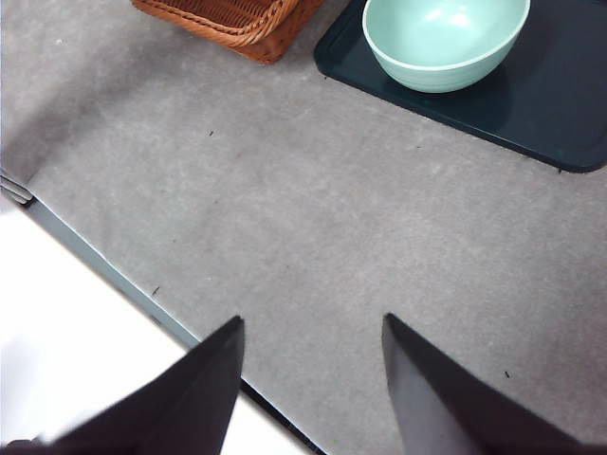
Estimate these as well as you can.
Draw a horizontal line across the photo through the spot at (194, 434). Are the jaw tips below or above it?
above
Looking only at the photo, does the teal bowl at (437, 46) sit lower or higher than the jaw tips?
higher
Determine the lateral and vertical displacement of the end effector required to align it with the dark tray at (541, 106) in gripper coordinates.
right by 176 mm; up by 39 mm
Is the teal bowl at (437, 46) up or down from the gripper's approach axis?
up
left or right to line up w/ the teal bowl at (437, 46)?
right
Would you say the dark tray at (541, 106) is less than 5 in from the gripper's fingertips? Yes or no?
no
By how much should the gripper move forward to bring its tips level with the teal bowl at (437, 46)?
304 mm
